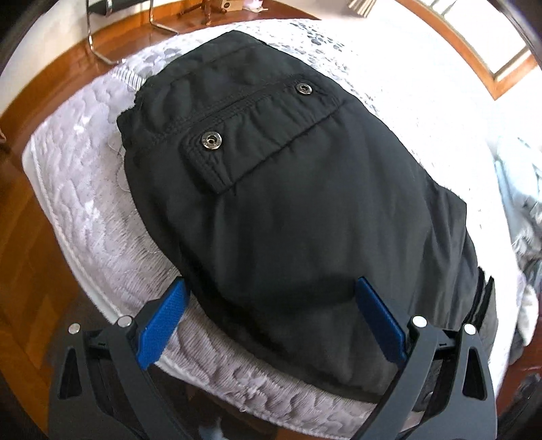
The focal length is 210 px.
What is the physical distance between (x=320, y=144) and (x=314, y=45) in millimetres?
338

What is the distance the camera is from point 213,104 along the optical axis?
0.11m

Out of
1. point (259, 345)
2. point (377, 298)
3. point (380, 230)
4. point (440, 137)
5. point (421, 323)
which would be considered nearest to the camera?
point (421, 323)

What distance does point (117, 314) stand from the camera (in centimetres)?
10.2

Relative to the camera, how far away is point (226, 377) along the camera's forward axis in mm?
115

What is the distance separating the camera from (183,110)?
107 millimetres

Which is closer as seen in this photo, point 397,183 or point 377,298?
point 377,298

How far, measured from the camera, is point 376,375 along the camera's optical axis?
0.11m

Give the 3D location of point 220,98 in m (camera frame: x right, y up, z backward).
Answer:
(-0.033, 0.080, -0.115)

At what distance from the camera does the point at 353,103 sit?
0.15 meters

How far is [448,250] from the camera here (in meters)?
0.16

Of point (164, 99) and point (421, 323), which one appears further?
point (164, 99)

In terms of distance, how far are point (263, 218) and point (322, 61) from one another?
0.32 meters

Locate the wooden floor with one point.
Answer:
(30, 278)

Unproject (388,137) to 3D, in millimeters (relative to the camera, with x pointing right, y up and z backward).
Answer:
(103, 75, -153)

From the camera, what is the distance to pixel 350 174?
0.13m

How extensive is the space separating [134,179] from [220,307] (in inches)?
3.63

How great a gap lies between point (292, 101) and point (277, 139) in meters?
0.04
